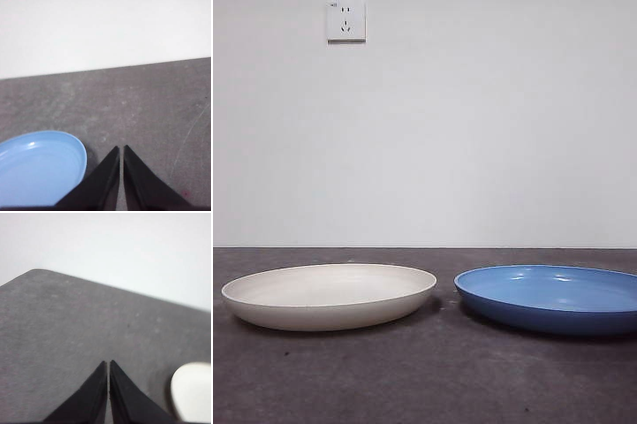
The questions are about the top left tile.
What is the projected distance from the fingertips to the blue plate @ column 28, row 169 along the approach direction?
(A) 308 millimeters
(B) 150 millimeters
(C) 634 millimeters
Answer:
B
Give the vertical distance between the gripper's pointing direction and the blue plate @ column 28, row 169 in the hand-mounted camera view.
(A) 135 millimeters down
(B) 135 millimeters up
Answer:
A
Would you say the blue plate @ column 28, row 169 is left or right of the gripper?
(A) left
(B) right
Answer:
A
